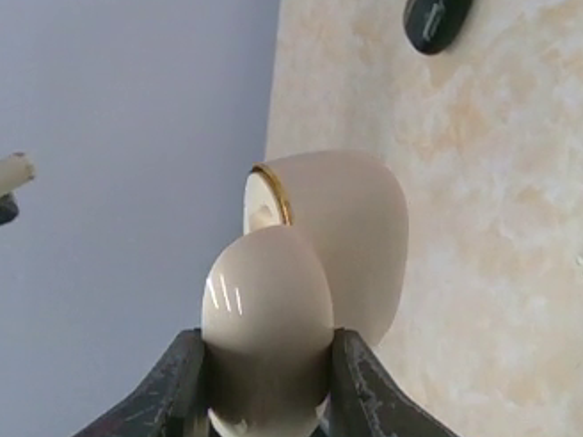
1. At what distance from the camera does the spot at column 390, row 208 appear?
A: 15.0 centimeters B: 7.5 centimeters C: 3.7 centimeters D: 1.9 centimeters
A
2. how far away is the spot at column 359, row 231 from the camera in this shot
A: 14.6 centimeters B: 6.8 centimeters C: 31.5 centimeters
A
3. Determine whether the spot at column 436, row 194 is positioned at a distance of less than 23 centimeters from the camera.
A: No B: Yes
A
